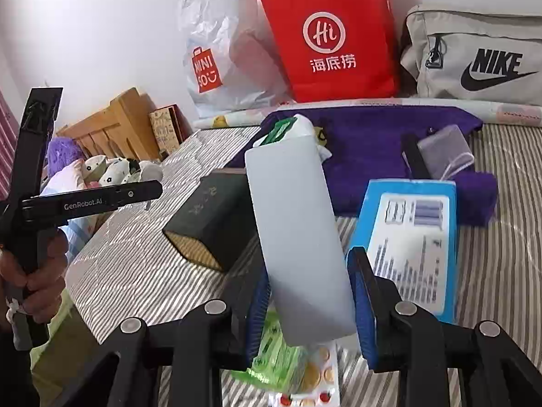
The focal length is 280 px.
<question>Comparing closeness to the camera, which of these claims is a mistake: the white foam block near (293, 210) is nearer or the blue tissue pack is nearer?</question>
<answer>the blue tissue pack is nearer</answer>
<question>Raising the minimum range of a depth filter until one of the white foam block near (293, 210) or the blue tissue pack is dropped, which goes first?</question>
<answer>the white foam block</answer>
<question>Suppose the robot is aiming for the blue tissue pack but is positioned above the white foam block near (293, 210) by mistake. To fix this, should it move right or left?</question>
<answer>right</answer>
<question>Is pulling the white foam block near (293, 210) to the left in the photo a way to move it away from the blue tissue pack?</question>
<answer>yes</answer>
